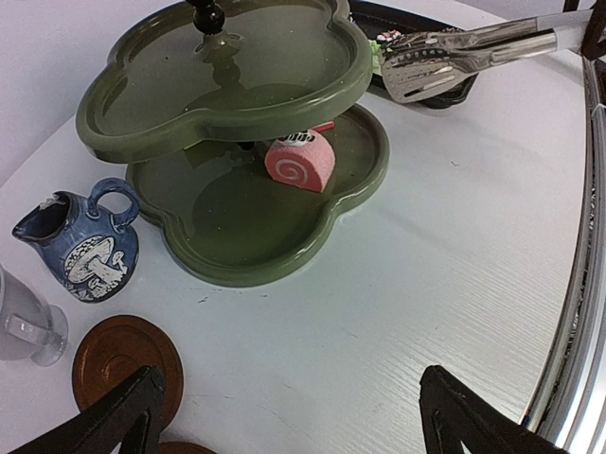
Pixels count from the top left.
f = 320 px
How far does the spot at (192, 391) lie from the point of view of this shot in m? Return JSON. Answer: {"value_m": 0.219}
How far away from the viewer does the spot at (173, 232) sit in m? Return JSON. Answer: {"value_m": 0.281}
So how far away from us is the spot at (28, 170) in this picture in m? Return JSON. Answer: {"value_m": 0.387}
